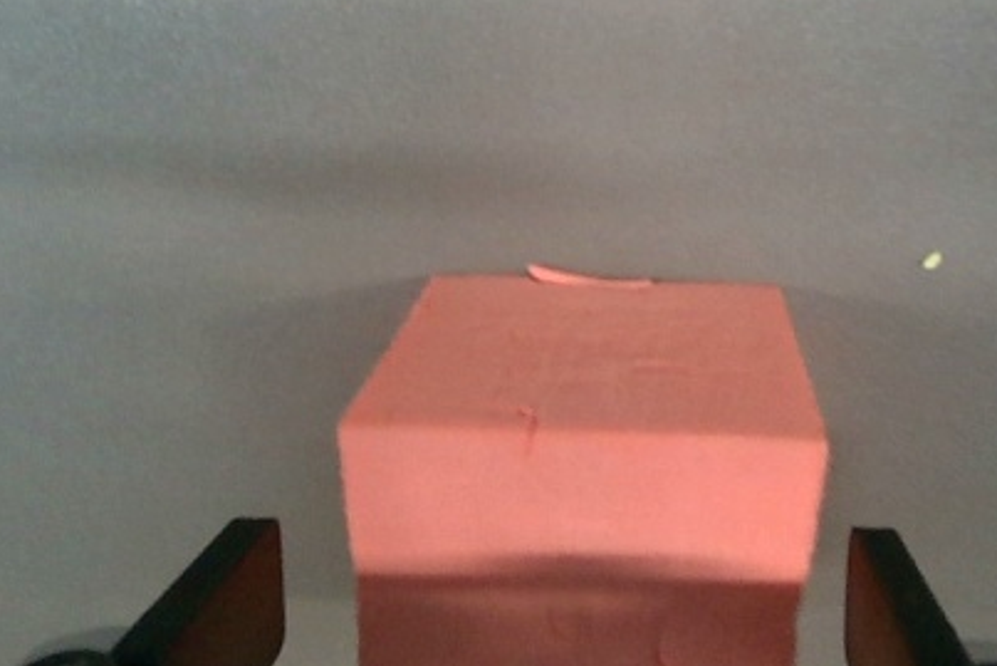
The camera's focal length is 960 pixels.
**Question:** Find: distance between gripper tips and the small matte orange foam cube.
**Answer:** 58mm

